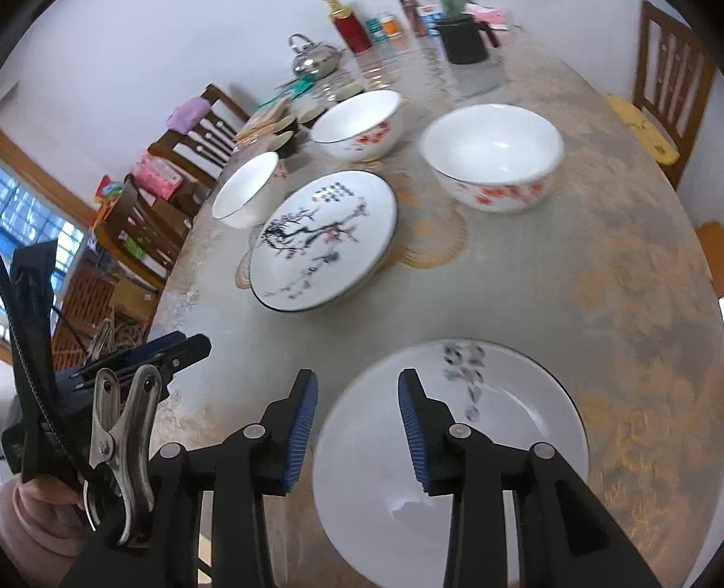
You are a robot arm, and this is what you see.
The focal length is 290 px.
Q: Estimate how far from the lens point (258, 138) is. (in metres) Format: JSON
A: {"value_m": 0.611}
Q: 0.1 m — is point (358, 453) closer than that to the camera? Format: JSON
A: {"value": false}
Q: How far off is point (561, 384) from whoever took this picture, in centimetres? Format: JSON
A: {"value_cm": 15.8}
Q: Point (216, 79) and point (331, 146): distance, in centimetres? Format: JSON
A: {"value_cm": 119.6}
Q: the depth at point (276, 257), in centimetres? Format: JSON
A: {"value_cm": 32.8}
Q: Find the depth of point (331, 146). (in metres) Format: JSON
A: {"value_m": 0.310}
